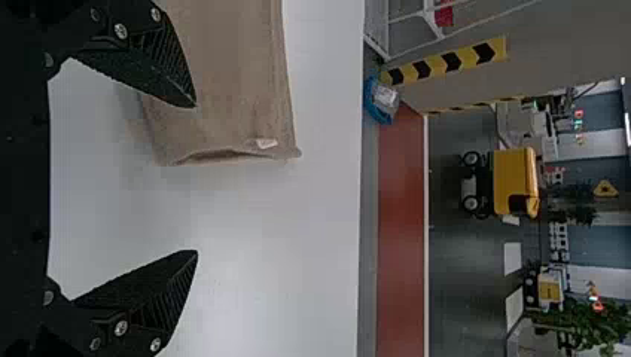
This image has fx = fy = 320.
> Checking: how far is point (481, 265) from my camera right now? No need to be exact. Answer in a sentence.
Seen from the camera, point (481, 265) lies at a depth of 436 cm.
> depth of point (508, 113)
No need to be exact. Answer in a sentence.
Point (508, 113) appears at a camera distance of 600 cm.
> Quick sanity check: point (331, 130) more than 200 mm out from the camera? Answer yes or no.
yes
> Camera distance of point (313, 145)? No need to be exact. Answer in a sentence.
The z-distance from the camera to point (313, 145) is 42 cm.
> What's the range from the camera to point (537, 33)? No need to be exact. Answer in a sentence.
The camera sees point (537, 33) at a depth of 175 cm.
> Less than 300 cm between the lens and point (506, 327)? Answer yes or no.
no
